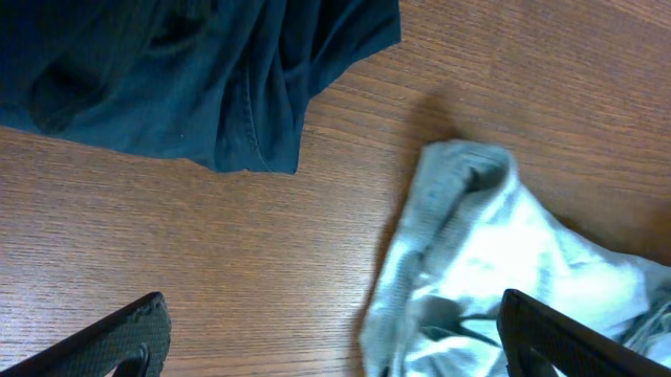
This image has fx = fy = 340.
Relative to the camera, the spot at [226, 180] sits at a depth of 6.9 inches.
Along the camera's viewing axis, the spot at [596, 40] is 8.1 inches out.
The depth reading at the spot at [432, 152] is 7.8 inches.
